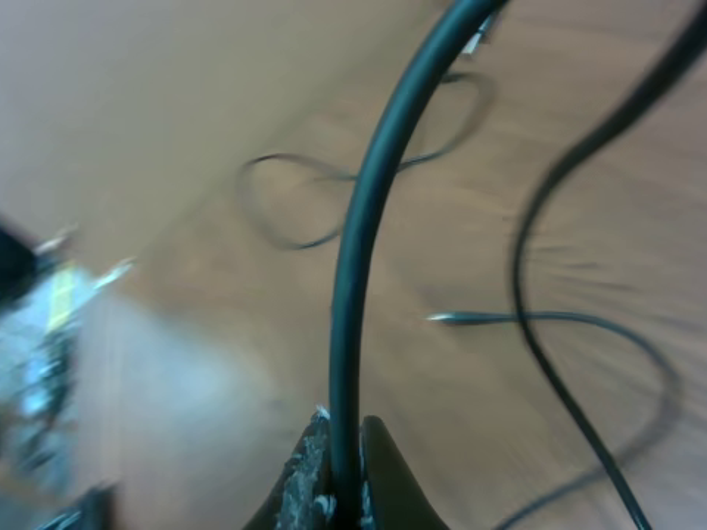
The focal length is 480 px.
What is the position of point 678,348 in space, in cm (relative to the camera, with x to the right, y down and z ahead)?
(21.3, 5.4, 30.9)

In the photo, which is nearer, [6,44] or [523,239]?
[523,239]

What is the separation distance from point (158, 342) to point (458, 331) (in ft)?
1.346

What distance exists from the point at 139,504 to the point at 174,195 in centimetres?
50.1

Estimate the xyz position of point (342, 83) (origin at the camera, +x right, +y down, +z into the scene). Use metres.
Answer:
(-0.019, -0.318, 0.832)

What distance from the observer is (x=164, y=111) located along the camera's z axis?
29.01 inches

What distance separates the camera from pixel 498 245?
0.438 metres

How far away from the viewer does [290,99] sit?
81.5 centimetres

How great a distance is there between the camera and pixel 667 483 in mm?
269

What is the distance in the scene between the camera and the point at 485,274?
0.426 m

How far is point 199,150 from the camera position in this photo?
790mm

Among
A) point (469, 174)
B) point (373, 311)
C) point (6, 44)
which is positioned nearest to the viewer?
point (373, 311)

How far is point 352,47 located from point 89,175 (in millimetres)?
477

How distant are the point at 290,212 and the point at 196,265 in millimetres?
165

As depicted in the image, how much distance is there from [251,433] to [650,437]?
0.324 metres

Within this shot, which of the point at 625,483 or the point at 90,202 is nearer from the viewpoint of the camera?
the point at 625,483

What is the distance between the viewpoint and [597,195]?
416 millimetres

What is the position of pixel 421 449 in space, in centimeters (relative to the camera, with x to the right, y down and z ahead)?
(5.1, 13.7, 35.5)

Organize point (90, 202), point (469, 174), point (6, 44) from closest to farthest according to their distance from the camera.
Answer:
point (469, 174) < point (6, 44) < point (90, 202)

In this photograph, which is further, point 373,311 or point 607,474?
point 373,311

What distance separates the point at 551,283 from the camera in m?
0.386

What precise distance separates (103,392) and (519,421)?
523mm

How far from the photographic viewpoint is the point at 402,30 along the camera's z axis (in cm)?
83.2
